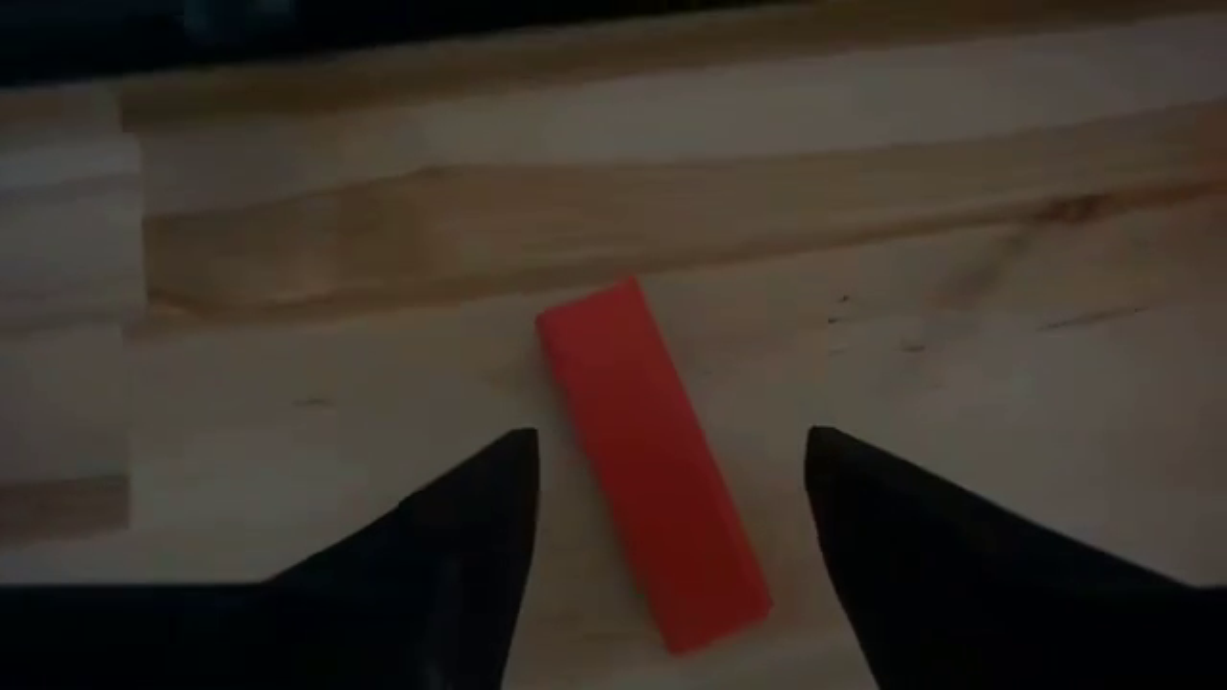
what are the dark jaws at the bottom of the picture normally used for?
gripping and picking things up
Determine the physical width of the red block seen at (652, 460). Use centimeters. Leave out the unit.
2.5
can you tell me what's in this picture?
a red block lies on a wooden surface between the two dark jaws of a gripper, in dim light.
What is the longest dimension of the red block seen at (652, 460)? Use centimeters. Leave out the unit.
7.9
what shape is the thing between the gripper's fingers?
a long rectangular block
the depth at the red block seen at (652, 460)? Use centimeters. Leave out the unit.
13.7
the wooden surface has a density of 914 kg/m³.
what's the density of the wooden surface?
the wooden surface has a density of 914 kg/m³.
